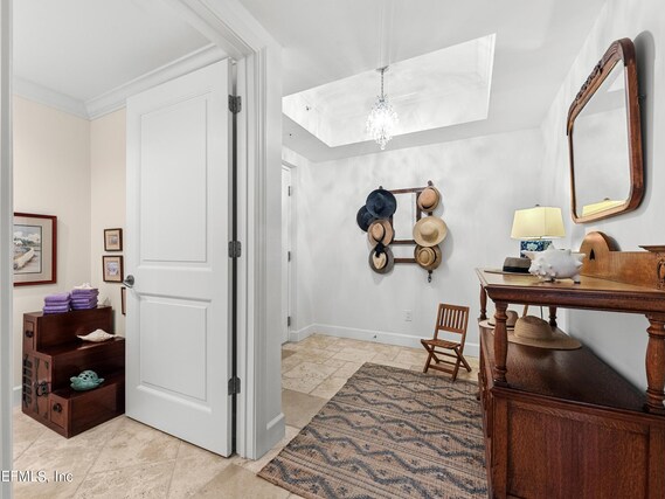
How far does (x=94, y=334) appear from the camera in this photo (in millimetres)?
2234

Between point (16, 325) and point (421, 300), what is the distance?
3.61 m

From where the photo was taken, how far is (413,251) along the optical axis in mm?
3600

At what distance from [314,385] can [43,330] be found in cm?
204

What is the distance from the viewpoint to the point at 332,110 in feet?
11.4

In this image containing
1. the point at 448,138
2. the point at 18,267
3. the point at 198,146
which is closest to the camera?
the point at 198,146

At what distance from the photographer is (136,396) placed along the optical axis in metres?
1.96

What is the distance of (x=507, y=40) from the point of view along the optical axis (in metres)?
1.80

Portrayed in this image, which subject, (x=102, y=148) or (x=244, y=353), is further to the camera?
(x=102, y=148)

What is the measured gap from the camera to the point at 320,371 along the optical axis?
9.50ft

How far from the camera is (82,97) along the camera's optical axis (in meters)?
2.44

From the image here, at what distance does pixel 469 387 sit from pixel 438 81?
276cm

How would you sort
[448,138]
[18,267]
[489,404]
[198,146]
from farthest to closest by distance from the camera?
[448,138], [18,267], [198,146], [489,404]

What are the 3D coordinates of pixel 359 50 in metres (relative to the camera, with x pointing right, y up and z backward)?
(0.16, 1.21, -1.87)

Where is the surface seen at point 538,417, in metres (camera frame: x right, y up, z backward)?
(0.71, -0.58, -1.09)

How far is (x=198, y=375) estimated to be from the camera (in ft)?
5.73

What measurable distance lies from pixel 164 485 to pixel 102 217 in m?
2.14

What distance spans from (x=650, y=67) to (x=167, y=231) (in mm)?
2353

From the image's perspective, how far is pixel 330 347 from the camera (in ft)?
11.7

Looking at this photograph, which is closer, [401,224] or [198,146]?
[198,146]

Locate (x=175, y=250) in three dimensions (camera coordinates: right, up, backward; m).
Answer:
(-0.95, -0.01, -1.81)

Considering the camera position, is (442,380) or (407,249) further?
(407,249)

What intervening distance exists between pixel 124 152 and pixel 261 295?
1.81 meters
